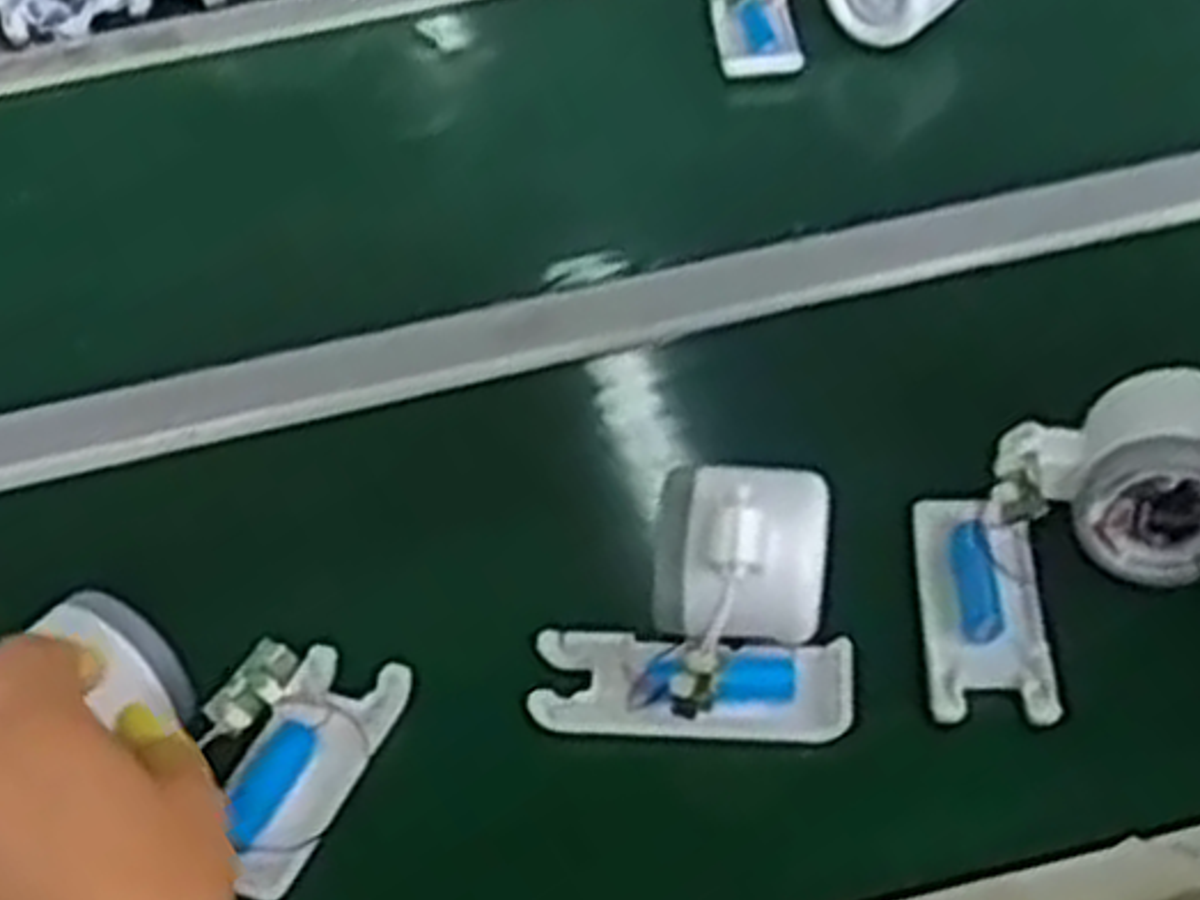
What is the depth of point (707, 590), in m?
0.529
